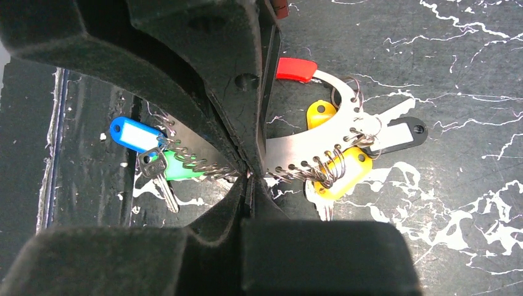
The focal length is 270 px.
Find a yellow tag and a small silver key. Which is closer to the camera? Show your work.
Yellow tag: at (358, 161), depth ≈ 18.6 cm
Small silver key: at (151, 158), depth ≈ 21.1 cm
Compare the depths: 18.6 < 21.1
Closer: yellow tag
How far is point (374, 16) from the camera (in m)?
0.198
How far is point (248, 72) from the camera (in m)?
0.080
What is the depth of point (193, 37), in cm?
5.9
